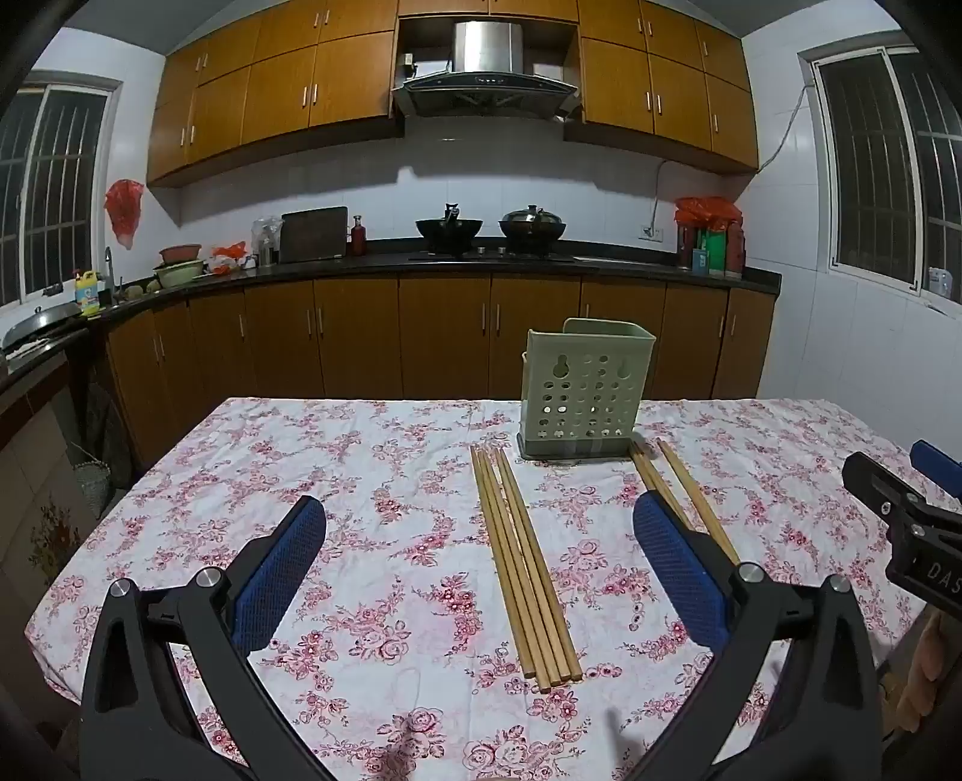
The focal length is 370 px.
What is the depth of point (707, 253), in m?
1.728
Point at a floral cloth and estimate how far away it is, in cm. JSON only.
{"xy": [389, 662], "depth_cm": 18.0}
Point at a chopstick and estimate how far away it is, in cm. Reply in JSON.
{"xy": [569, 668], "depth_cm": 17.7}
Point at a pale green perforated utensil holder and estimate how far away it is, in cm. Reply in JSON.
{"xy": [582, 383], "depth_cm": 37.3}
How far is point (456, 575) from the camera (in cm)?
25.5
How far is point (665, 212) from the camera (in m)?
1.873
